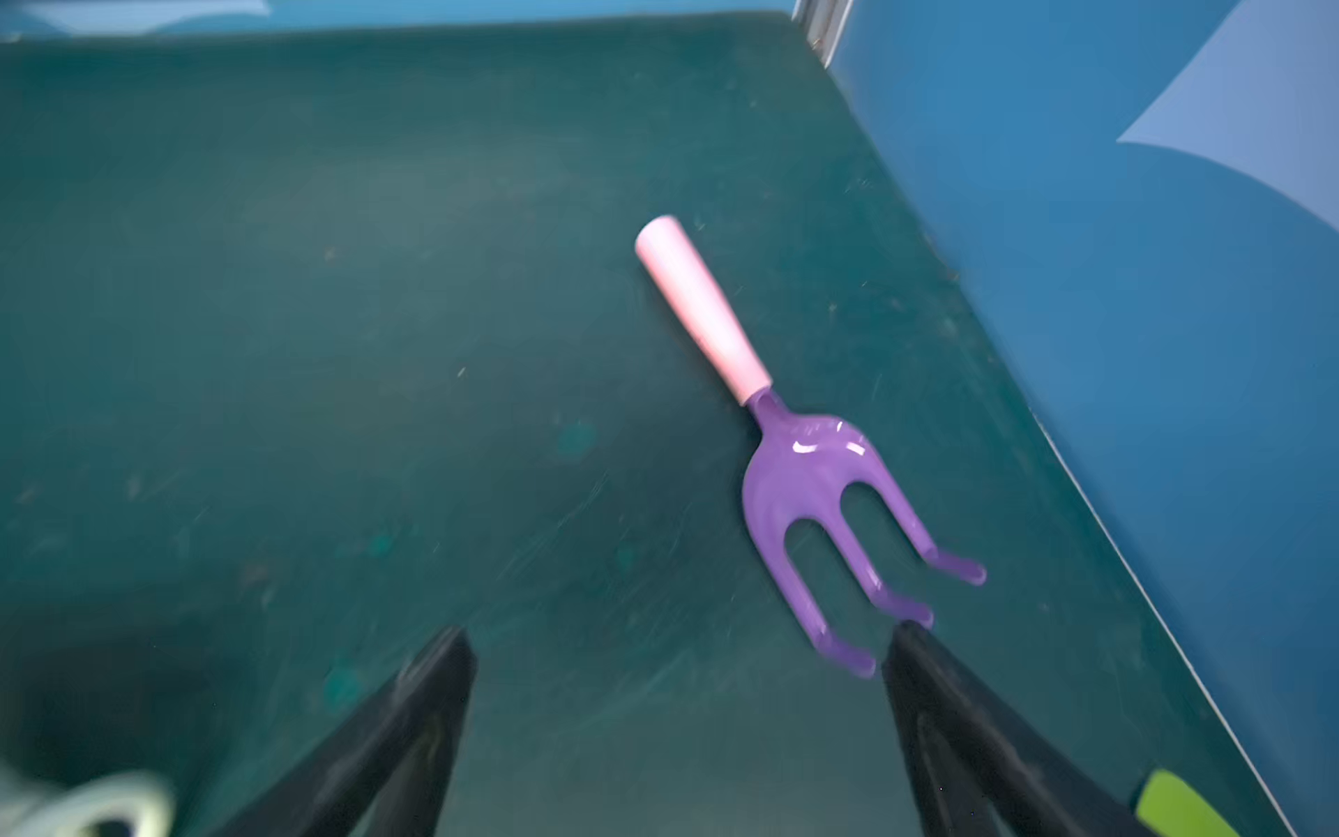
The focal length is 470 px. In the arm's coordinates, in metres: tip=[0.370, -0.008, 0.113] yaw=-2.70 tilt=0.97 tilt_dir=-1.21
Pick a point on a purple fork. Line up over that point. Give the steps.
Purple fork: at (803, 478)
Going straight down, the gripper lands at: (643, 670)
Gap right in the image ~ 0.073 m
Gap up in the image ~ 0.074 m
Image right, in the arm's axes = (cos(yaw), sin(yaw)) = (cos(-2.70), sin(-2.70)) = (-0.904, -0.427)
Image up, in the arm's axes = (-sin(yaw), cos(yaw)) = (0.427, -0.904)
Move = gap right * image right + gap up * image up = 0.073 * (-0.904, -0.427) + 0.074 * (0.427, -0.904) = (-0.034, -0.098) m
Target = tip + move = (0.370, -0.008) + (-0.034, -0.098) = (0.336, -0.106) m
Distance to move = sqrt((-0.034)**2 + (-0.098)**2) = 0.104 m
Lined up to begin with (within 0.02 m)? 0.104 >= 0.02, so no
